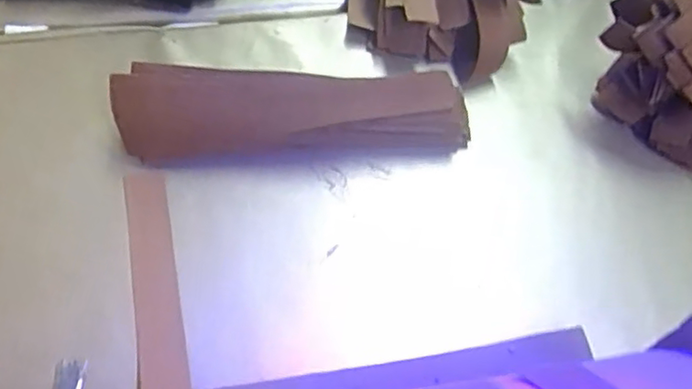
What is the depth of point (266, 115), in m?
0.299
